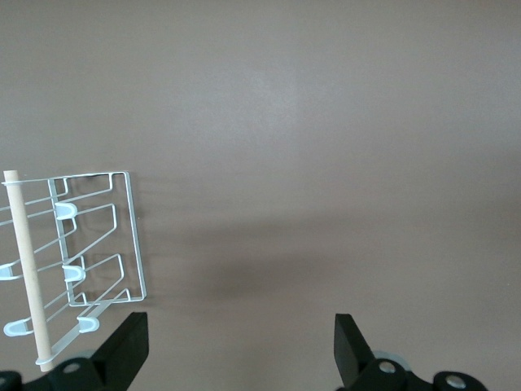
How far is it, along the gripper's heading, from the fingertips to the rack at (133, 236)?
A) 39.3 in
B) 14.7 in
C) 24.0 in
B) 14.7 in
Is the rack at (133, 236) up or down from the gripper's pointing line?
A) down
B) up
A) down
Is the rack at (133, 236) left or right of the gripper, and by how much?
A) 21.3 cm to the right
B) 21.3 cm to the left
B) 21.3 cm to the left
